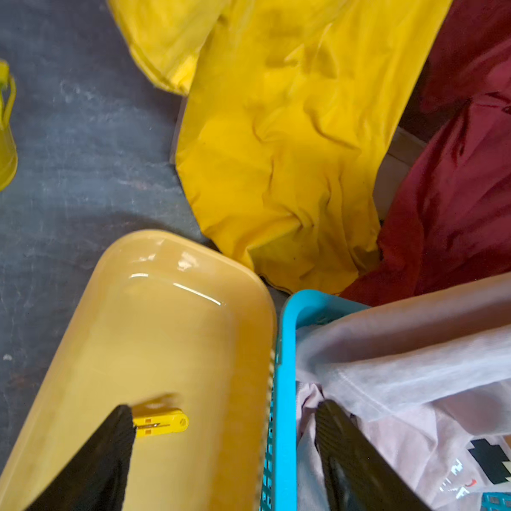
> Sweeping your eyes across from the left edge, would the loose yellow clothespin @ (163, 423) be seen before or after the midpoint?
before
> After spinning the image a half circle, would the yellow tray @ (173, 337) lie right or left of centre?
right
